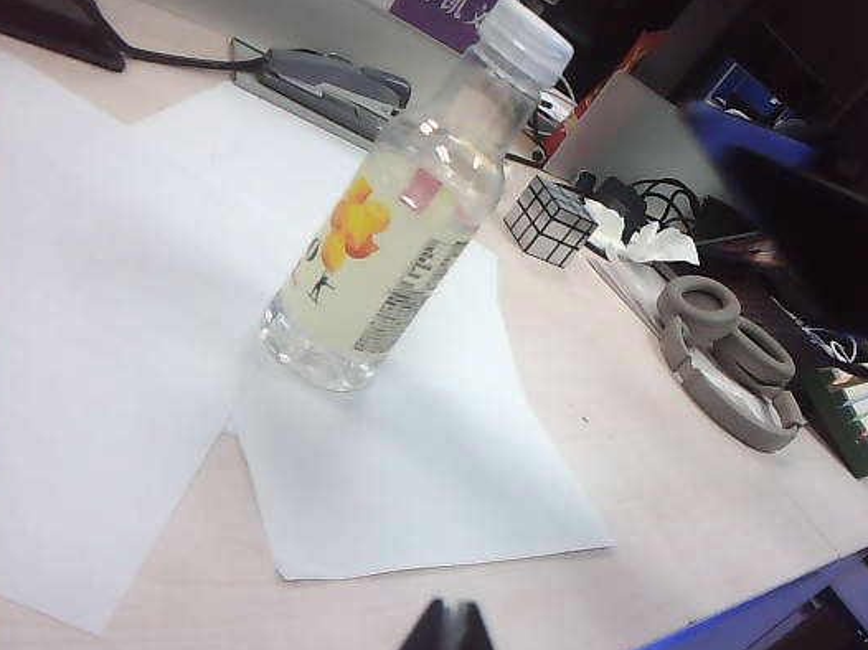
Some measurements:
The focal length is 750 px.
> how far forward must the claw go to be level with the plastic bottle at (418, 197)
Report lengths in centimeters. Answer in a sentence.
The approach depth from the fingertips to the plastic bottle at (418, 197) is about 23.8 cm.
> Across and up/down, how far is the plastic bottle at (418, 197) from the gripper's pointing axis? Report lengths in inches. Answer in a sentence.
The sideways and vertical offset from the gripper's axis to the plastic bottle at (418, 197) is 1.5 in to the left and 1.2 in down.
